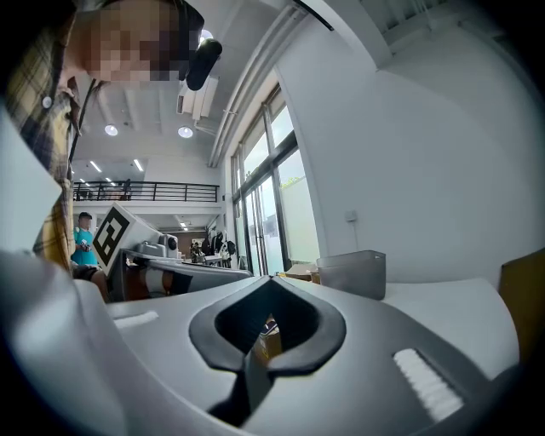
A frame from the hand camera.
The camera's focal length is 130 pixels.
Prompt: Compute the depth of the basket at (351, 273) in camera coordinates. Give it in centimeters. No need to be exact. Say it as you would aloud.
Response: Fifty-three centimetres

Prompt: Distance of the spot at pixel (265, 266) from the lens (centimeters)? No need to be exact. Say it as you would aloud.
Response: Two hundred seventy-eight centimetres

Prompt: Find which of the spot at pixel (242, 247) and the spot at pixel (322, 160) lies farther from the camera.
Response: The spot at pixel (242, 247)

Prompt: distance camera the spot at pixel (232, 215)
Give it in centimeters. No need to be exact. Say it as you would aloud.
Response: Four hundred forty-six centimetres

